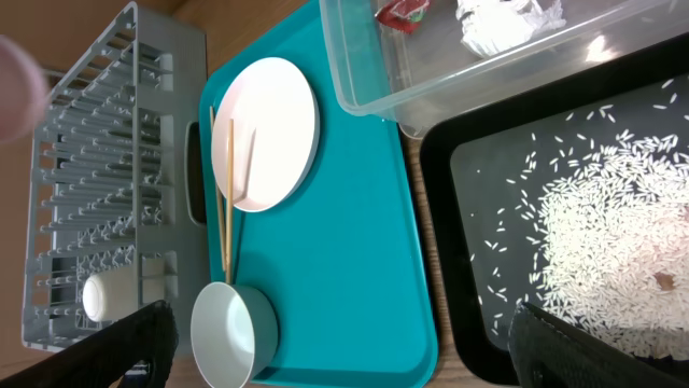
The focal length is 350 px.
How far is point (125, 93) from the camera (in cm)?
57.7
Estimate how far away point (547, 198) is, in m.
0.25
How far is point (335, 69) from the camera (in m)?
0.25
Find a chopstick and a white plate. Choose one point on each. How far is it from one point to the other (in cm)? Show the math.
Chopstick: pixel (219, 194), depth ≈ 47.8 cm
White plate: pixel (269, 104), depth ≈ 43.4 cm
Gap across the image ≈ 13.7 cm
Depth gap = 47.8 - 43.4 = 4.4 cm
Total distance = √(gap across the image² + depth gap²) = √(13.7² + 4.4²) = 14.4 cm
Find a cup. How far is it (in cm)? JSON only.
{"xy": [233, 314], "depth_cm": 45.0}
